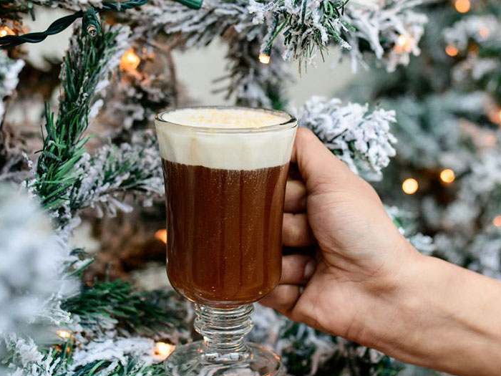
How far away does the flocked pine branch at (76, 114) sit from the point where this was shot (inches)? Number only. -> 16.4
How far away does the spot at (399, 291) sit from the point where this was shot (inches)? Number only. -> 19.1
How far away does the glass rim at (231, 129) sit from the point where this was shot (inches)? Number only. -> 15.8
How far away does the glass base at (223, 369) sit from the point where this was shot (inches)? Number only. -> 17.7
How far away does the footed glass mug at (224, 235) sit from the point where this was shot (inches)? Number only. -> 16.7
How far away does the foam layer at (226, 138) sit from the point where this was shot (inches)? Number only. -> 15.8
